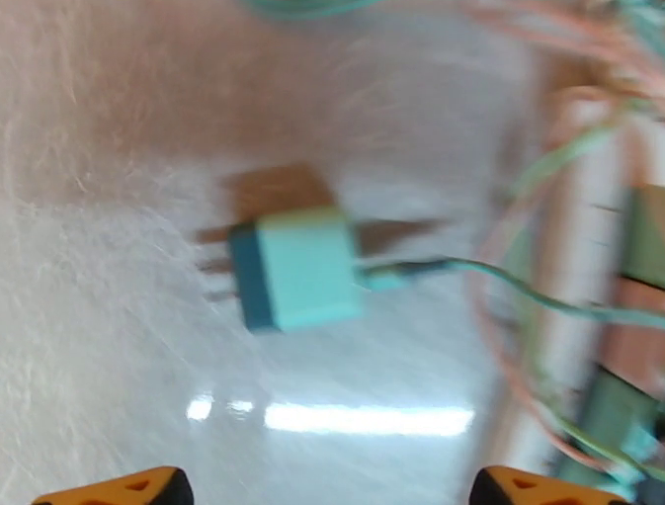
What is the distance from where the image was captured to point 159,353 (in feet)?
0.576

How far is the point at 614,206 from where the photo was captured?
15.5 centimetres

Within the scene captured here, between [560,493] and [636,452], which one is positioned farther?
[636,452]

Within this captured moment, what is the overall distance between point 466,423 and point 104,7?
27.8 cm

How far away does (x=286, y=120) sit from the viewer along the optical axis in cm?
16.5

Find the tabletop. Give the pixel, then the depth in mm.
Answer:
(75, 258), 165 mm

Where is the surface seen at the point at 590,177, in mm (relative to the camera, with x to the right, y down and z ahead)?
(112, -34, 153)

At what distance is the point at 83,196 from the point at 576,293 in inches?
8.74

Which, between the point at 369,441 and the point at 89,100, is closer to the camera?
the point at 89,100

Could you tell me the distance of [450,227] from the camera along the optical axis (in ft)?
0.586

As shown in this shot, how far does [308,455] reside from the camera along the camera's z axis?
0.191 meters

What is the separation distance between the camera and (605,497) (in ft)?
0.197

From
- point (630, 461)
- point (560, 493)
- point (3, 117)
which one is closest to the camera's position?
point (560, 493)

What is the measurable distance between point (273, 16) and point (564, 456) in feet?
0.803

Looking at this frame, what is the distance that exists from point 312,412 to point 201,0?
0.197 m

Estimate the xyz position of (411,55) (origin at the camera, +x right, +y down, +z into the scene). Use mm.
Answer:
(35, -86, 164)

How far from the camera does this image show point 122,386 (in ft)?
0.578

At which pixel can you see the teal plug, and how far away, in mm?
(302,270), 149 mm

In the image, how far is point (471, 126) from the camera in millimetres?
172
